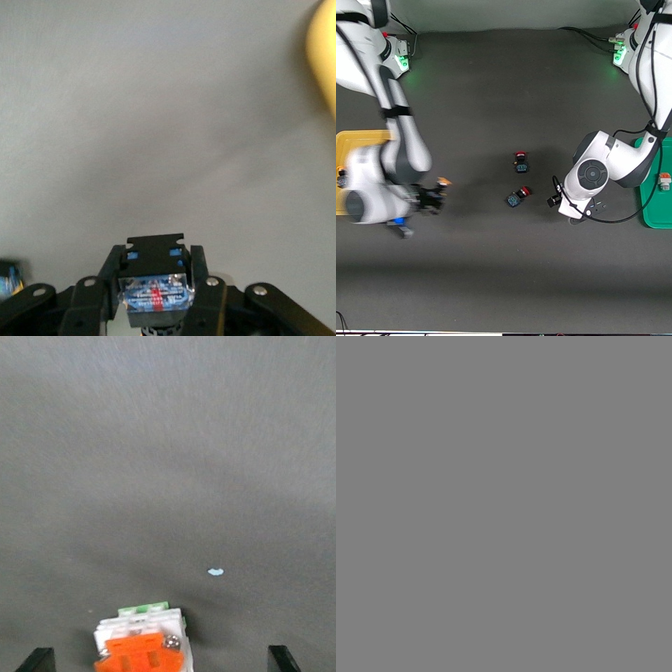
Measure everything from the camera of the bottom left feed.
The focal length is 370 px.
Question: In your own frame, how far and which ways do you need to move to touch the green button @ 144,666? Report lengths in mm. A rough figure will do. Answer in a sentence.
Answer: In gripper coordinates, the offset from the fingertips to the green button @ 144,666 is 7 mm to the left, 9 mm up and 16 mm back.

